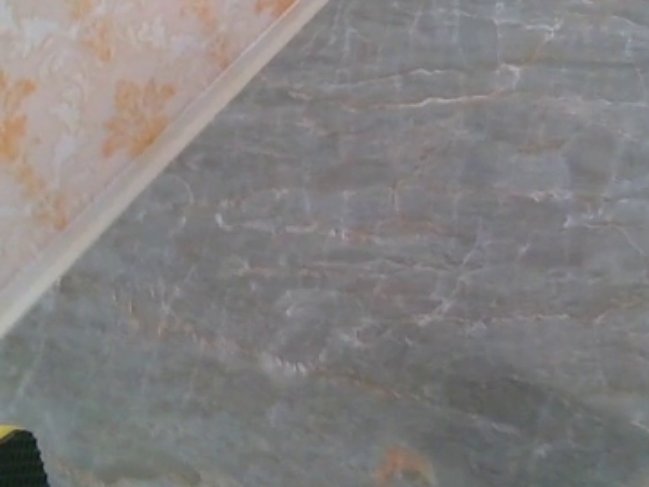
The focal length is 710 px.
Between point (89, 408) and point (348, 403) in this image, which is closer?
point (348, 403)

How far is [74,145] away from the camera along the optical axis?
37.9 cm

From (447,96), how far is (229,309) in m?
0.146

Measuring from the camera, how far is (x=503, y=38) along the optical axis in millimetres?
355

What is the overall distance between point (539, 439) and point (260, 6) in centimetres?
33.5

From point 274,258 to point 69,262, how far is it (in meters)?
0.097

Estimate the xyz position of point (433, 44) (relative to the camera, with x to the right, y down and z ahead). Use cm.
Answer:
(5.7, -10.4, 36.3)

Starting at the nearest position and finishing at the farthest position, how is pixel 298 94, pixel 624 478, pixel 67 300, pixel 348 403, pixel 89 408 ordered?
pixel 624 478 < pixel 348 403 < pixel 89 408 < pixel 67 300 < pixel 298 94

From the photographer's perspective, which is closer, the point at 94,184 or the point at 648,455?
the point at 648,455

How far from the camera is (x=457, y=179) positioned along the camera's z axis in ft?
1.001

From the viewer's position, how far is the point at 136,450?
26.3 centimetres

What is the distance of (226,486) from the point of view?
247mm

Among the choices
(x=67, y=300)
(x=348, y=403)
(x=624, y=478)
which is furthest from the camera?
(x=67, y=300)

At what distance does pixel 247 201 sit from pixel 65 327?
0.302ft

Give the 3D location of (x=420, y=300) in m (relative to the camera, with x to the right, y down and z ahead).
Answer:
(0.037, 0.022, 0.273)

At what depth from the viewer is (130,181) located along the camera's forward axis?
1.151ft

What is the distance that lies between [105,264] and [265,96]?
0.383 feet

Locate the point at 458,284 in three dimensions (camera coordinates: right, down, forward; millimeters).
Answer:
(52, 16, 274)

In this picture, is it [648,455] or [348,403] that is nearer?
[648,455]

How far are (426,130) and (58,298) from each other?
178 millimetres

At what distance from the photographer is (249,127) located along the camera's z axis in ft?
1.161

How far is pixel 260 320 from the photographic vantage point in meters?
0.284

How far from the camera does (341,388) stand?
25.9 centimetres
